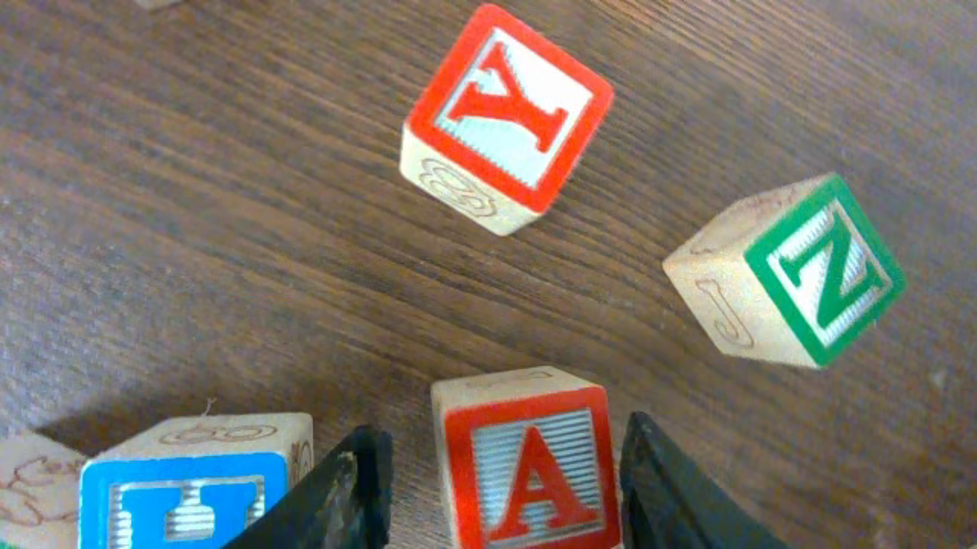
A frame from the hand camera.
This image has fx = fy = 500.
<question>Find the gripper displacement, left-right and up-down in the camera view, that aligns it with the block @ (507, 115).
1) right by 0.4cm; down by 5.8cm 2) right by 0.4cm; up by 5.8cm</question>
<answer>2</answer>
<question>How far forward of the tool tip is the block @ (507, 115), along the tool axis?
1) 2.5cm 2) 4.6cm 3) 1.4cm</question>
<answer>1</answer>
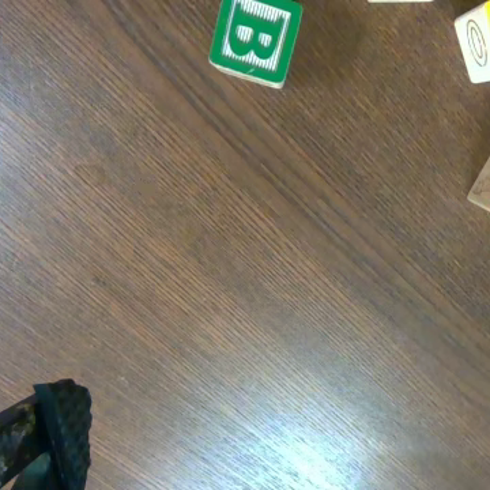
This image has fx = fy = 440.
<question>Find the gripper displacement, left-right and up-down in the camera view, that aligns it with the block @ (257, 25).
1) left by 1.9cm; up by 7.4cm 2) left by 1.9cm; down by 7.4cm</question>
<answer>1</answer>
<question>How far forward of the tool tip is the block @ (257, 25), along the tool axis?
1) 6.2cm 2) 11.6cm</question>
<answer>2</answer>
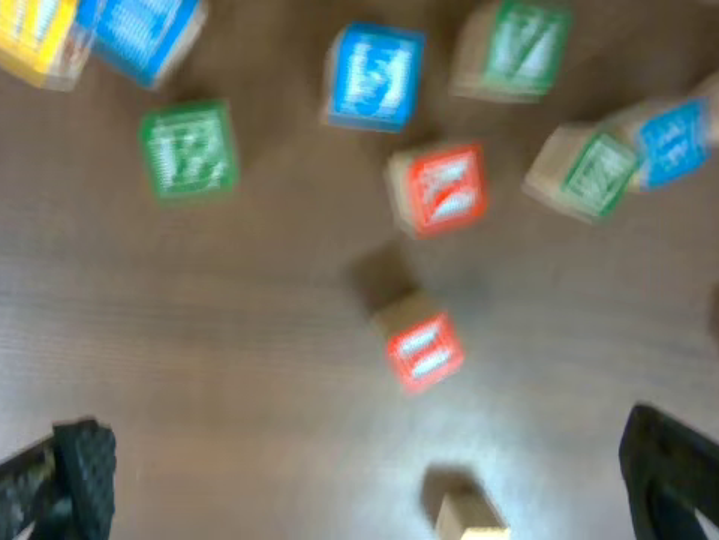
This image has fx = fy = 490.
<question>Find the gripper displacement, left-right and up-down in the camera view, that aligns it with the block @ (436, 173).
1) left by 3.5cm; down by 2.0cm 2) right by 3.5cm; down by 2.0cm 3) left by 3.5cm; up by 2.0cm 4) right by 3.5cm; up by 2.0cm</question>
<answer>4</answer>
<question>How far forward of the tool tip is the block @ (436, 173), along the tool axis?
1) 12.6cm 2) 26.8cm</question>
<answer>1</answer>
